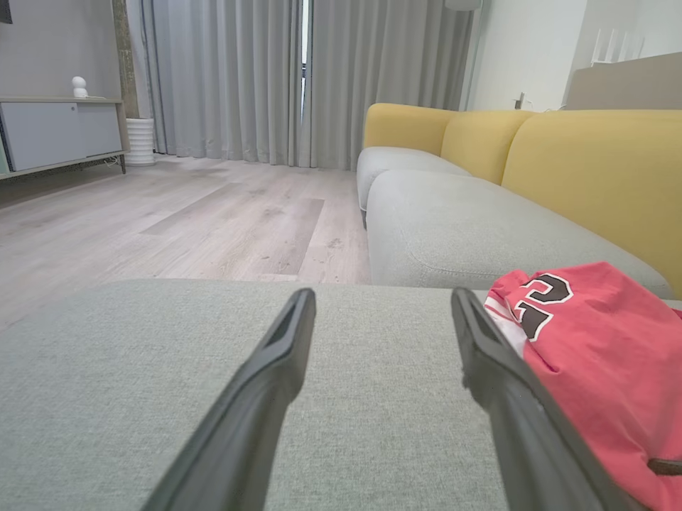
1. How far is pixel x=264, y=143 from where the picture was taken, in m?
3.52 m
2. ok so pixel x=469, y=118 and pixel x=27, y=269, which one is further away from the camera in this shot
Pixel x=469, y=118
3. Can you see whether pixel x=669, y=446 or pixel x=543, y=200 is farther from the camera?
Pixel x=543, y=200
4. At what distance from the camera does pixel x=553, y=85 appear, in m?
1.70 m
5. Determine the distance from pixel x=669, y=446 to pixel x=27, y=269. Measure in m.
1.60 m
6. Give the depth of pixel x=47, y=205 relative to the camera. Measure in m.
1.85 m
